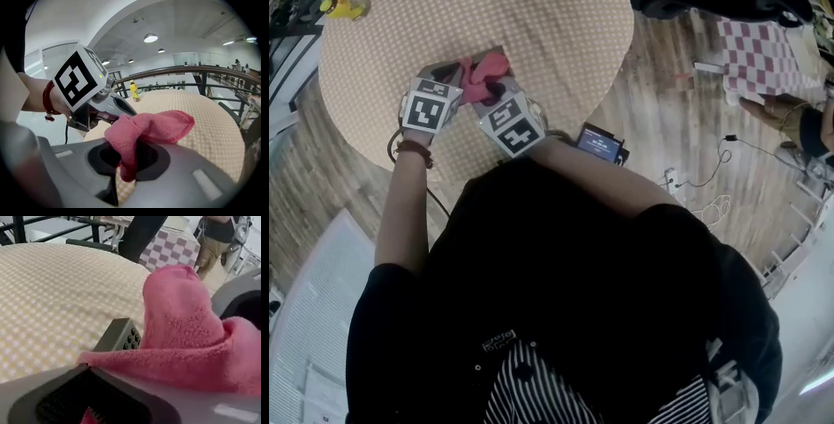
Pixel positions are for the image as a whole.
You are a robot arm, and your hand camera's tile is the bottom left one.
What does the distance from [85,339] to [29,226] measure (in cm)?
528.1

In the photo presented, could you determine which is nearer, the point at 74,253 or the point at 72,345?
the point at 72,345

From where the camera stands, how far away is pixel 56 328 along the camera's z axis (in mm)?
260

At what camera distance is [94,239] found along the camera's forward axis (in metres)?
1.137

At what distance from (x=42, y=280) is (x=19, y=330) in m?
0.171

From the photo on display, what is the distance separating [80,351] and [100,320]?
8.6cm

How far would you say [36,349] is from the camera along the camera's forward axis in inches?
8.67

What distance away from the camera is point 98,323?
0.992ft

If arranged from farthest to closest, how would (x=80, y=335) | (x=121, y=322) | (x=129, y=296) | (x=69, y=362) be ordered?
1. (x=129, y=296)
2. (x=80, y=335)
3. (x=69, y=362)
4. (x=121, y=322)

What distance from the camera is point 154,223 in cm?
77.6

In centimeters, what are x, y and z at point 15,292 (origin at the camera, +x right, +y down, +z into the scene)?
(-28.5, -6.3, 27.3)

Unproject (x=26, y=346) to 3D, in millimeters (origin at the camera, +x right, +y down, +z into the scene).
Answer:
(-186, 57, 216)

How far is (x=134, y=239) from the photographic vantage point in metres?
0.886

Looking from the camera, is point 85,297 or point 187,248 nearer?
point 85,297

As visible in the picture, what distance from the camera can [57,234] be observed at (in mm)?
986

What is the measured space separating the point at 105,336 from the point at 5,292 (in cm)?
30.5

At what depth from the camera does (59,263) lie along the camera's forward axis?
39.7 cm

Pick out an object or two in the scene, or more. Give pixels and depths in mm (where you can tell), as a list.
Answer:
- cloth (191, 336)
- office chair (150, 225): 789 mm
